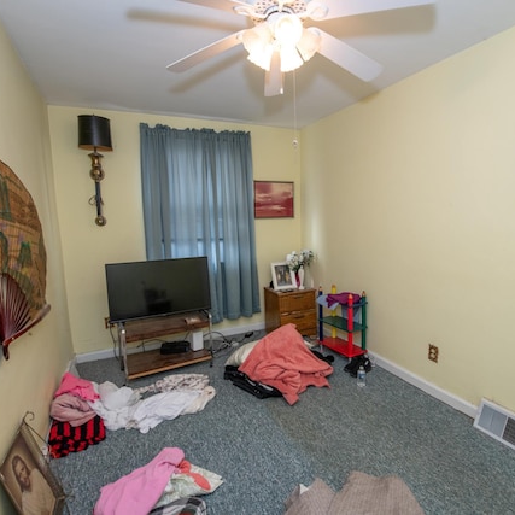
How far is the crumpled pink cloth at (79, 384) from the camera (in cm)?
240.6
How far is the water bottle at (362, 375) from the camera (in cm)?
280.3
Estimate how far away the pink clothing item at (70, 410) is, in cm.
219.3
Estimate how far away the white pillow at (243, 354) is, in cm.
300.7
